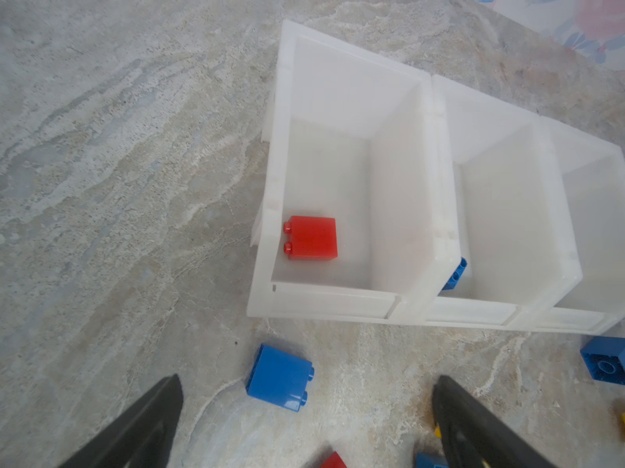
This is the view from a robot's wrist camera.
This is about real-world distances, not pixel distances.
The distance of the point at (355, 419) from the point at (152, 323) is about 16.4cm.
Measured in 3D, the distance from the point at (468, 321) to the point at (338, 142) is 18.8cm.
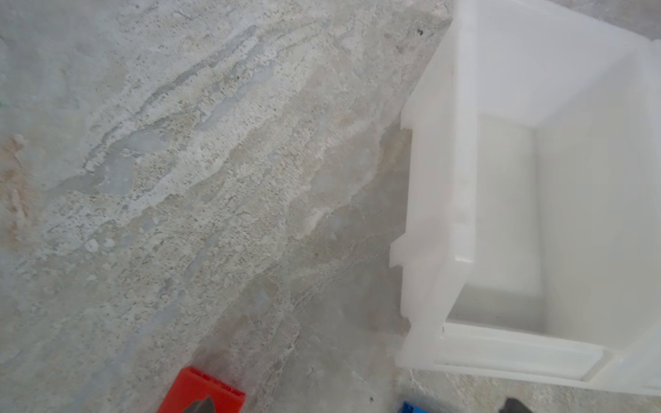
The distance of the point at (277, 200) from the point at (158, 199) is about 6.2cm.
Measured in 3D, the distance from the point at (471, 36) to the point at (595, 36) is 8.0cm.
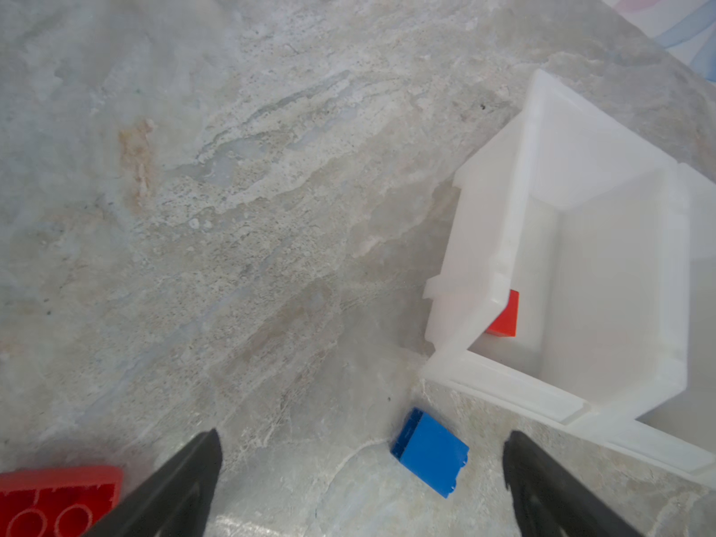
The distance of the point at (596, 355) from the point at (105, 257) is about 30.2cm.
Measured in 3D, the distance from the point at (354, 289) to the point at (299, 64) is 16.3cm.
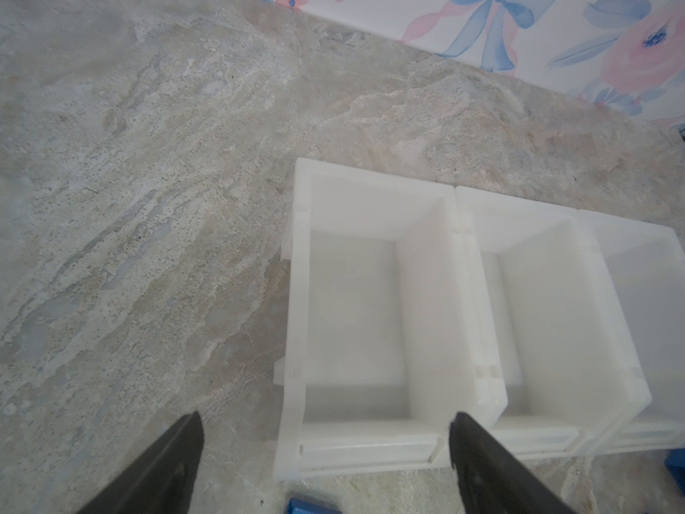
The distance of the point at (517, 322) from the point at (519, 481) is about 25.7cm.
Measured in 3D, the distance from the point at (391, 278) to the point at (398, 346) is 5.6cm.
